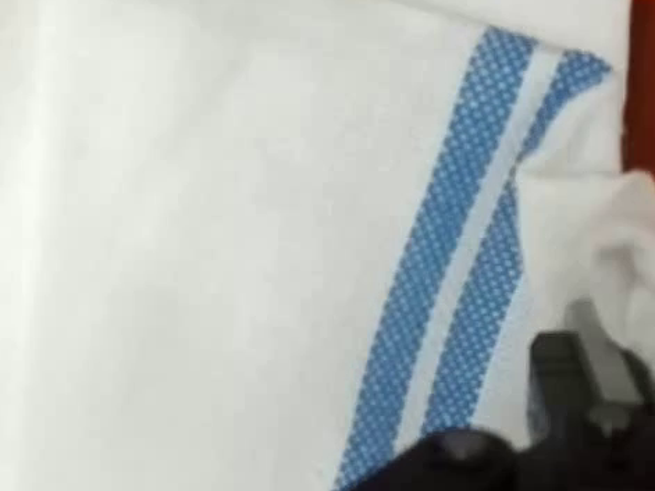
[request] Locate the towel with one point.
[reply] (x=212, y=206)
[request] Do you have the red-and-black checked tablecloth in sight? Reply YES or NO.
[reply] NO
